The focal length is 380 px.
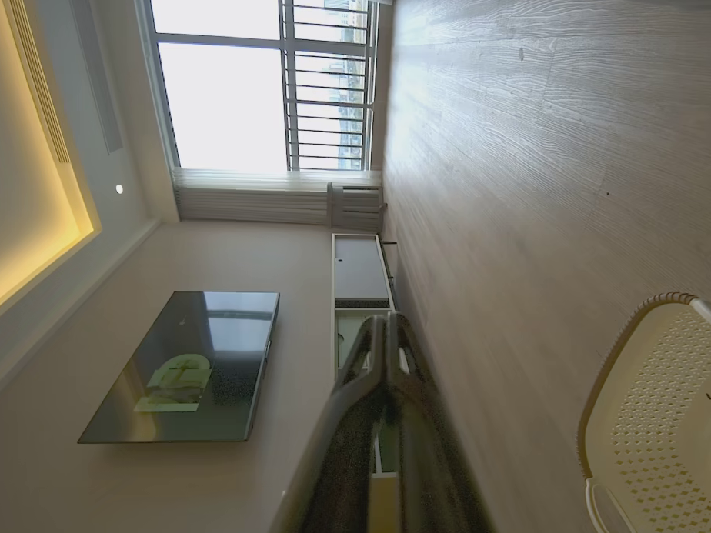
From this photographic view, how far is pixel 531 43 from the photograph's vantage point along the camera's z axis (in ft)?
3.00

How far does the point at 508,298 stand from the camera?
1067mm

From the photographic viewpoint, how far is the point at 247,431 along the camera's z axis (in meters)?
1.83

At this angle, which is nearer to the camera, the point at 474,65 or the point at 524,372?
the point at 524,372

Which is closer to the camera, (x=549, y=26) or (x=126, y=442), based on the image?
(x=549, y=26)

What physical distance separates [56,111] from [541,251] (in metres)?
3.53

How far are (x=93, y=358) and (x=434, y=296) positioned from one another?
2.13 m

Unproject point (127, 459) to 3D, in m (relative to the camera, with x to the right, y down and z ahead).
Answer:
(-1.061, 0.902, 1.833)

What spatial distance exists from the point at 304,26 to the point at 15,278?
313.6 centimetres

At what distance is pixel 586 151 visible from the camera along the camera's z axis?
0.71 meters

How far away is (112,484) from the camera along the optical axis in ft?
5.69

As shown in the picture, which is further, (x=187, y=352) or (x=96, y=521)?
(x=187, y=352)

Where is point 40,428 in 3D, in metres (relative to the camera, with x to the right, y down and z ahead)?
(-1.607, 0.830, 2.011)

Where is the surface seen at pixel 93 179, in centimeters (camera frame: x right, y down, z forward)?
(-226.3, -75.4, 341.7)

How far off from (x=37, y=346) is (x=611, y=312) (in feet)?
10.44

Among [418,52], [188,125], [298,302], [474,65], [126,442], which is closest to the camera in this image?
[474,65]

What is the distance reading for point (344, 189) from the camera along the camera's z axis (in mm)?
3703

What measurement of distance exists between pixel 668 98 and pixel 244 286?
288.1 centimetres

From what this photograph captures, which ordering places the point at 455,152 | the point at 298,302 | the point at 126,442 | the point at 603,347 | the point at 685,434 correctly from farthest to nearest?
1. the point at 298,302
2. the point at 126,442
3. the point at 455,152
4. the point at 603,347
5. the point at 685,434

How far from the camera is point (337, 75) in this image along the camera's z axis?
3795 mm

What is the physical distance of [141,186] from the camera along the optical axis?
409.3 cm

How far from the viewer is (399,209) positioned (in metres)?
2.86

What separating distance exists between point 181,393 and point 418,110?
2031 mm
